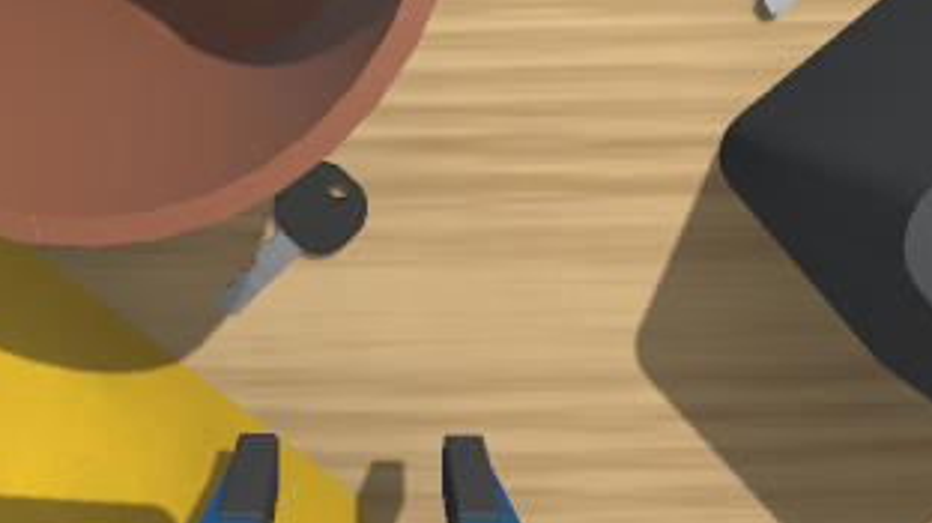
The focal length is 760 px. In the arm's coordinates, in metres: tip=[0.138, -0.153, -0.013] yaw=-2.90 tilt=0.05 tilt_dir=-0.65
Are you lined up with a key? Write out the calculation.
Key: pixel (303, 228)
Going straight down, the gripper lands at: (366, 364)
Gap right in the picture ≈ -0.014 m
Gap up in the picture ≈ 0.032 m
Picture right, in the arm's axes = (cos(yaw), sin(yaw)) = (cos(-2.90), sin(-2.90)) = (-0.971, -0.239)
Picture up, in the arm's axes = (-sin(yaw), cos(yaw)) = (0.239, -0.971)
Move = gap right × picture right + gap up × picture up = -0.014 × (-0.971, -0.239) + 0.032 × (0.239, -0.971) = (0.021, -0.028) m
New position = tip + move = (0.138, -0.153) + (0.021, -0.028) = (0.159, -0.181) m
Distance to move = √(0.021² + (-0.028)²) = 0.035 m
Lined up (within 0.02 m)? 0.035 ≥ 0.02, so no
